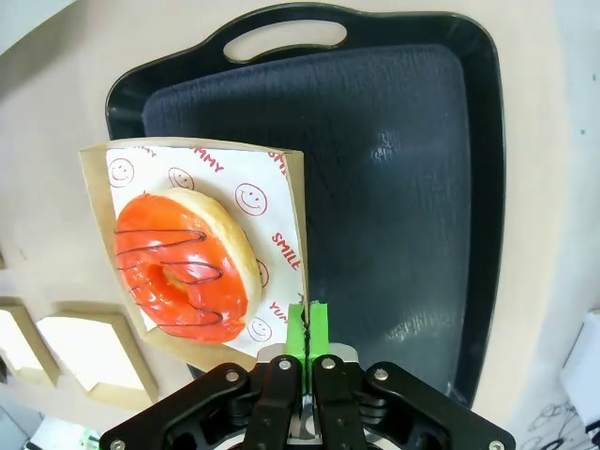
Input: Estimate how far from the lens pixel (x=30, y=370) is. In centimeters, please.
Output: 39.8 cm.
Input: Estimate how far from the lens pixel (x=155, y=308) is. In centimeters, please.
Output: 16.3 cm.
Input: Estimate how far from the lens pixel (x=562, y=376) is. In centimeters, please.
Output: 136.6 cm.
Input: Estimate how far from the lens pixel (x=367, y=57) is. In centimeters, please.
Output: 21.2 cm.
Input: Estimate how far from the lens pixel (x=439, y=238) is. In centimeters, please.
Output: 25.7 cm.
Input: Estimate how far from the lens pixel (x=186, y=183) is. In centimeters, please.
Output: 14.5 cm.
